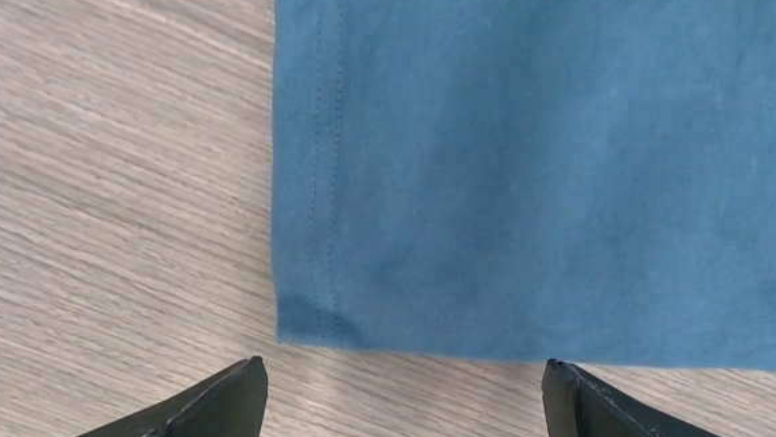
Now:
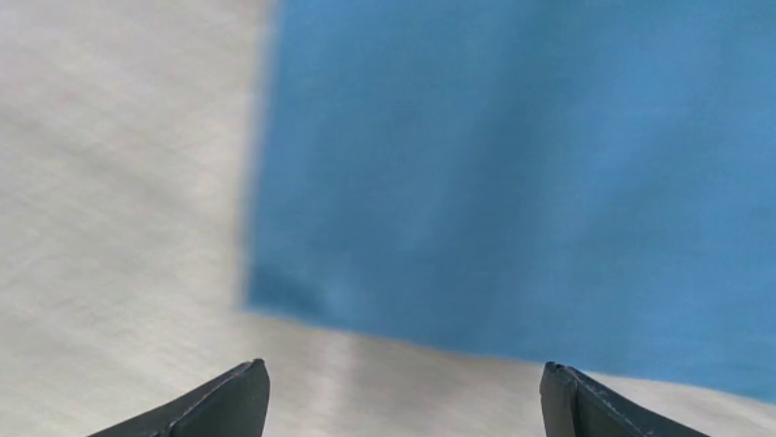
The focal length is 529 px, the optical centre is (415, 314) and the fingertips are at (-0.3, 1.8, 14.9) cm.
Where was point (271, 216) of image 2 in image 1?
[288, 245]
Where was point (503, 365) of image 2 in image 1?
[531, 369]
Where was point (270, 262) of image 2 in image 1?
[290, 290]
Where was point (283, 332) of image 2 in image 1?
[314, 359]
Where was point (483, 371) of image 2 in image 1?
[513, 376]
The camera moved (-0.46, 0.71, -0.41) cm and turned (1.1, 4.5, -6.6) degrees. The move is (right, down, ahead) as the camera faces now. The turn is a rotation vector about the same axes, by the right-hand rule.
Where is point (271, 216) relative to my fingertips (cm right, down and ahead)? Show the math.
In image 1: (288, 245)
Lens distortion: small
Without the rotation = (288, 245) rotated by (-1.1, -4.5, 6.6) degrees = (252, 237)
Parallax in y = 237 − 216 = 21 px
Pixels from centre = 237 − 314 = -77 px
Depth = (focal length × move down − pixels from centre × move ahead) ÷ parallax = (529 × 0.71 − (-77) × (-0.41)) ÷ 21 = (375.59 − 31.57) ÷ 21 = 344.02 ÷ 21 = 16.4 cm
Right of the camera = (x − centre x) × depth ÷ focal length = (271 − 415) × 16.4 ÷ 529 = -4.5 cm
Down from the camera = (y − centre y) × depth ÷ focal length = (216 − 314) × 16.4 ÷ 529 = -3.0 cm
Offset = (right, down, depth) − fingertips = (-4.5, -3.0, 16.4) − (-0.3, 1.8, 14.9) = (-4.2, -4.8, 1.5) cm
Between the fingers? no
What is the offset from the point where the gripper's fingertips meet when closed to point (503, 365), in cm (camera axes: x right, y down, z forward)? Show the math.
In image 1: (531, 369)
Lens distortion: small
Without the rotation = (531, 369) rotated by (-1.1, -4.5, 6.6) degrees = (481, 389)
Parallax in y = 389 − 365 = 24 px
Pixels from centre = 389 − 314 = 75 px
Depth = (focal length × move down − pixels from centre × move ahead) ÷ parallax = (529 × 0.71 − 75 × (-0.41)) ÷ 24 = (375.59 − (-30.75)) ÷ 24 = 406.34 ÷ 24 = 16.9 cm
Right of the camera = (x − centre x) × depth ÷ focal length = (503 − 415) × 16.9 ÷ 529 = 2.8 cm
Down from the camera = (y − centre y) × depth ÷ focal length = (365 − 314) × 16.9 ÷ 529 = 1.6 cm
Offset = (right, down, depth) − fingertips = (2.8, 1.6, 16.9) − (-0.3, 1.8, 14.9) = (3.1, -0.2, 2.0) cm
Between the fingers? maybe
